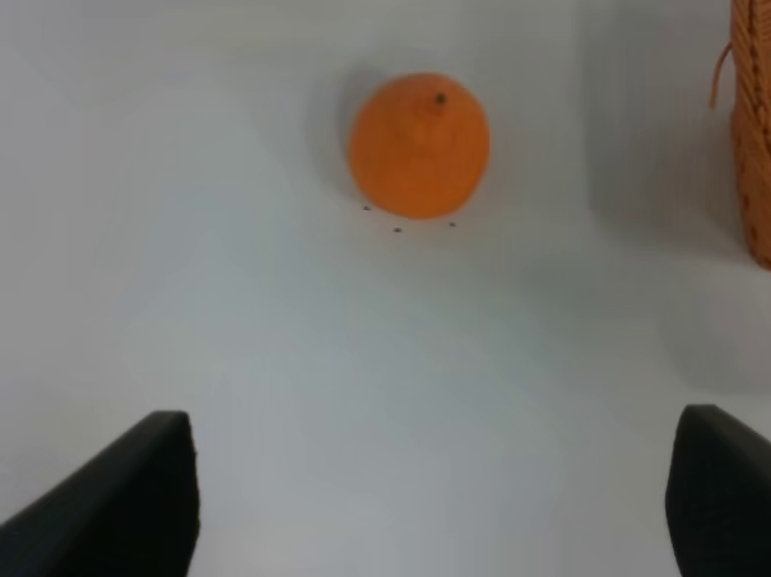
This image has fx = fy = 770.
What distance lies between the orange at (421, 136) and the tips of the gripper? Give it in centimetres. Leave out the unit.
30.8

